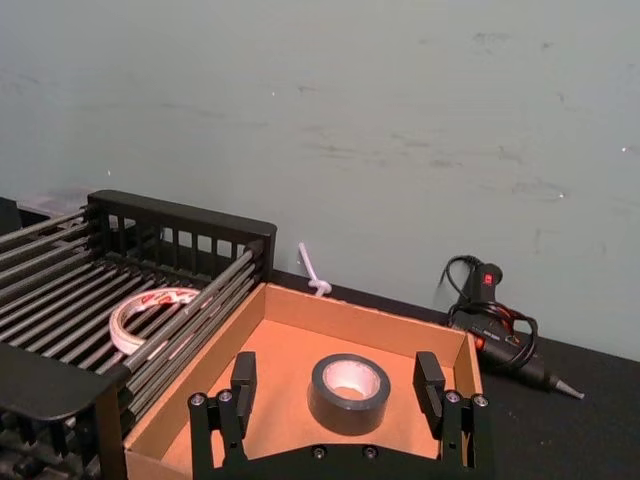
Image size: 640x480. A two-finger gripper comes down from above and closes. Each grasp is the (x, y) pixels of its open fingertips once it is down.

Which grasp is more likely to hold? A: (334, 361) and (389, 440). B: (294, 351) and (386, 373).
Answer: A

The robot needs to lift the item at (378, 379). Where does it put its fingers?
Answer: [[295, 387], [400, 411]]

